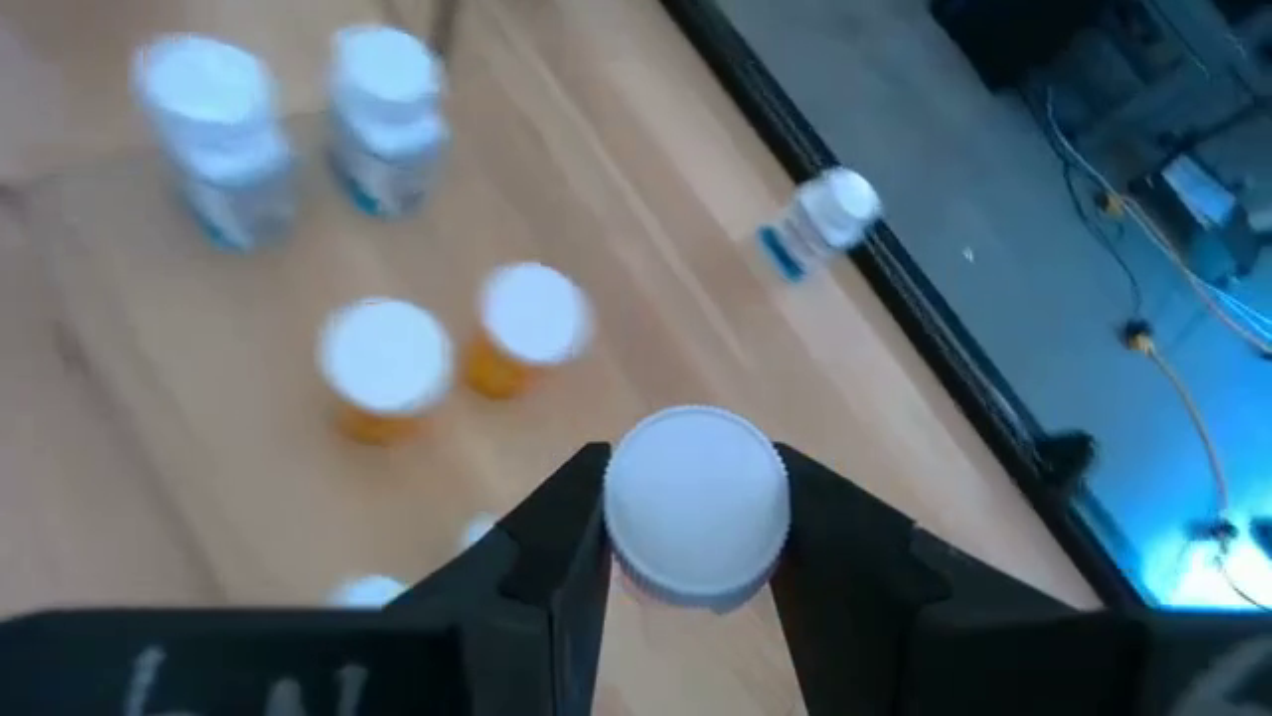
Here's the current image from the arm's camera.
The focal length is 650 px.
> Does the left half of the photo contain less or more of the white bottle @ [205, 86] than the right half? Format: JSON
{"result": "more"}
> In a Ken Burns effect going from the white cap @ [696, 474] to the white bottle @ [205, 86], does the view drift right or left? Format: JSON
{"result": "left"}
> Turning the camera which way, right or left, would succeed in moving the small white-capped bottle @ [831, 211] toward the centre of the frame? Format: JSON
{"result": "right"}
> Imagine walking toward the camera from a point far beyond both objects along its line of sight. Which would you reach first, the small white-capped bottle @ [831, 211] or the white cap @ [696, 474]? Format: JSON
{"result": "the small white-capped bottle"}
